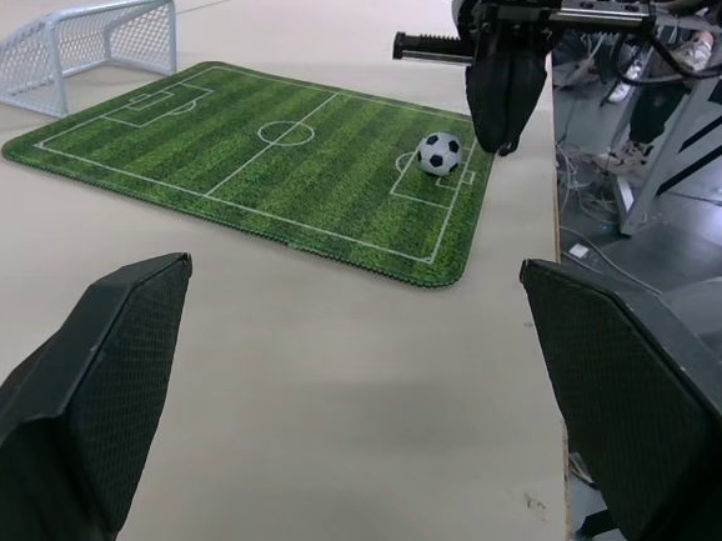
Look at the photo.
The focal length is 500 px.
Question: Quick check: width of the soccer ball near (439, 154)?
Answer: It measures about 2.1 cm.

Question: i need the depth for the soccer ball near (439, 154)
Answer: 24.3 cm from the camera.

